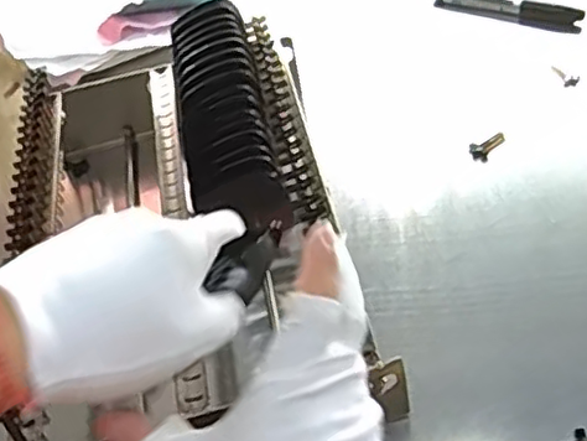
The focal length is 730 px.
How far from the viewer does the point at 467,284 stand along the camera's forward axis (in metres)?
0.46

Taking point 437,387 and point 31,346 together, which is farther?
point 437,387

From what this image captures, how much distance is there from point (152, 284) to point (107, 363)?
1.33 inches

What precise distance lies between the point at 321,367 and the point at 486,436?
150 mm

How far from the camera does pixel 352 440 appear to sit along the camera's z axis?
288 millimetres

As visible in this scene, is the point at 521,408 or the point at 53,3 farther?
the point at 53,3

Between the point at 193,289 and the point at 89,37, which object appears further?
the point at 89,37

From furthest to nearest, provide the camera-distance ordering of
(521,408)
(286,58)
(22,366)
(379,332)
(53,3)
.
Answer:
(53,3) → (286,58) → (379,332) → (521,408) → (22,366)

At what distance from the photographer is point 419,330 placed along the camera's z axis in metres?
0.44

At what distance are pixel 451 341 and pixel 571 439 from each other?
0.279 feet

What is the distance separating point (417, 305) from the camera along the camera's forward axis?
0.46 meters

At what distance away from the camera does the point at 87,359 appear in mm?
272

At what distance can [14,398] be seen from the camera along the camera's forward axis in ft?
0.86

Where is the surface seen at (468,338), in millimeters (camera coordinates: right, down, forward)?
(105, 71, 436)

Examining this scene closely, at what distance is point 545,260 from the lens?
463mm

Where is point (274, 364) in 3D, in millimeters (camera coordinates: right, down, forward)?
(-7, 56, 288)

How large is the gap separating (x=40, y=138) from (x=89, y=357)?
276 mm

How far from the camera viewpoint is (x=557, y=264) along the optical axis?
1.511 feet

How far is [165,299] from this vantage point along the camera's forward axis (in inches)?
11.33

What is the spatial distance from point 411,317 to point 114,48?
388mm

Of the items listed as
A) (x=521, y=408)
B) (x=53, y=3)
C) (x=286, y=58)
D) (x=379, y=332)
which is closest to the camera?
(x=521, y=408)

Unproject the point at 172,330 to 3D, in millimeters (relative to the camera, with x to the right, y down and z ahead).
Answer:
(-47, 43, 289)
